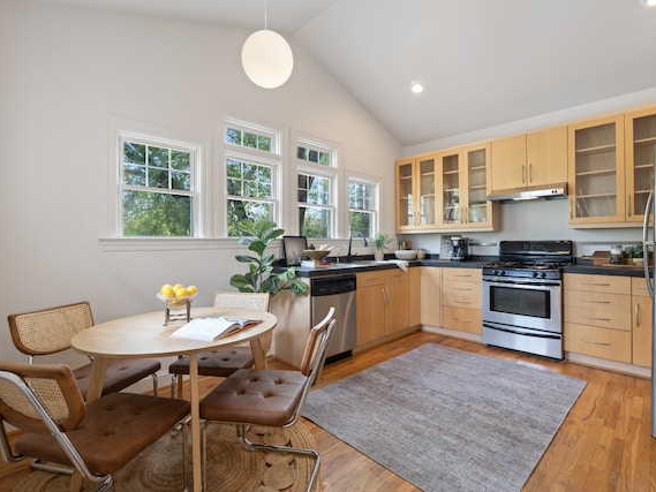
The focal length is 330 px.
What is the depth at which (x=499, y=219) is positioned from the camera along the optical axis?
14.0 feet

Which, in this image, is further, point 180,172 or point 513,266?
point 513,266

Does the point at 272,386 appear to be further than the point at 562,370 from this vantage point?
No

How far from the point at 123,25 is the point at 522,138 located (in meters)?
4.07

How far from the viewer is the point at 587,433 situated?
2044 mm

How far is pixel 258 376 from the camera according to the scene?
185cm

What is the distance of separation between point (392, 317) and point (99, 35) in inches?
147

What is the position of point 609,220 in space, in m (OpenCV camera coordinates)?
(2.83, -0.26, 3.32)

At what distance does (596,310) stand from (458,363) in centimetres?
137

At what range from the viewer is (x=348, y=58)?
3.91 meters

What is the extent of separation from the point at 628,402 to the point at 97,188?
423 centimetres

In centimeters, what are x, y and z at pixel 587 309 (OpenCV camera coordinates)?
(248, 61, 316)

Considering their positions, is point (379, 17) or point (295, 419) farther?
point (379, 17)

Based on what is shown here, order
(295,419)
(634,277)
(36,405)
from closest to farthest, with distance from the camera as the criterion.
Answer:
(36,405) → (295,419) → (634,277)

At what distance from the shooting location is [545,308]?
11.0ft

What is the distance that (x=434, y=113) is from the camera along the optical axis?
4396 mm

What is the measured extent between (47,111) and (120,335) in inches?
68.7

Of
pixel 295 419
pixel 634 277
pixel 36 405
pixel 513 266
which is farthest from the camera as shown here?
pixel 513 266

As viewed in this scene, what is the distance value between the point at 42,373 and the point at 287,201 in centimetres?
283

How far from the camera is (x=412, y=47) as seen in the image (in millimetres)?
3547

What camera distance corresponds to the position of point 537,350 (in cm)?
337

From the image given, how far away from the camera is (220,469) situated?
68.7 inches

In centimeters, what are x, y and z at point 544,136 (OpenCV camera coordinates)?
(242, -122, 368)
